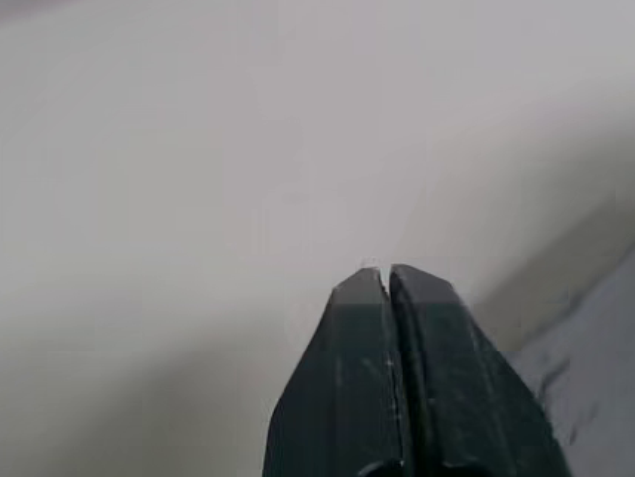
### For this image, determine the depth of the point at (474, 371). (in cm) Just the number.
6.6

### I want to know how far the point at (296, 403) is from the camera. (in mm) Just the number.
65

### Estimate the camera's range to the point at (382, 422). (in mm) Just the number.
61

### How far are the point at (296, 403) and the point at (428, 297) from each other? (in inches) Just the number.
1.0

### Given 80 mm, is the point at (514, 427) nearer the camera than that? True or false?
True

